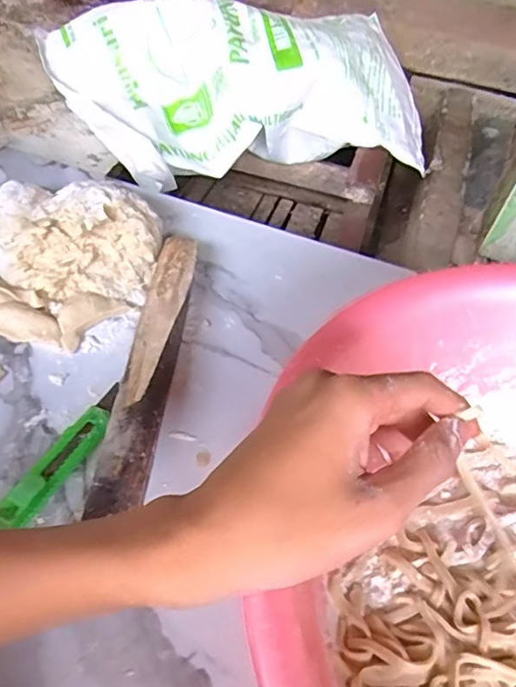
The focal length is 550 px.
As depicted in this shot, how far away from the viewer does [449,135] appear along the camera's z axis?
1.193 m

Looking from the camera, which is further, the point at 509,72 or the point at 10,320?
the point at 509,72

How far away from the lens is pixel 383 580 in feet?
1.166

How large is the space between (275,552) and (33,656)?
0.186 metres

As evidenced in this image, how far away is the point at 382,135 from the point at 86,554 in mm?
928

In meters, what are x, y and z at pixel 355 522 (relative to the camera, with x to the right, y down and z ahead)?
(0.038, 0.070, 0.215)

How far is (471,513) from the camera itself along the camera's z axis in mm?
388

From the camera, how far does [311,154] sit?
3.414 ft

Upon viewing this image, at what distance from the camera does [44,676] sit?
29.7cm

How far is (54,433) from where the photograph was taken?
0.395 m

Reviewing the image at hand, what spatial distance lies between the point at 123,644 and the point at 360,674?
13.3 cm

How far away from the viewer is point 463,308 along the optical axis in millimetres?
393

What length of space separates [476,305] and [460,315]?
0.49 inches

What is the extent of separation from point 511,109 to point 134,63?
0.953 m

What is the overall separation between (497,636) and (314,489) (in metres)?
0.193

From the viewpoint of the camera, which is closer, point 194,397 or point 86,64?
point 194,397

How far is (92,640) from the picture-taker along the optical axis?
0.310 metres

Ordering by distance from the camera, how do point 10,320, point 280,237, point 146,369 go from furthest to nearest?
point 280,237, point 10,320, point 146,369

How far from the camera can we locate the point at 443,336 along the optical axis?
40.0cm

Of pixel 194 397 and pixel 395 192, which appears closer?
pixel 194 397

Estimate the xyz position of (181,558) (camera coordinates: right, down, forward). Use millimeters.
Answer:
(-29, 82, 209)

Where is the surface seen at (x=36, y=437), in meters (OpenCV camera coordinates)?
(-0.159, 0.067, 0.390)

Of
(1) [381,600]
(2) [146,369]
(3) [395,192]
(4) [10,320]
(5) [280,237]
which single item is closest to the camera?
(1) [381,600]
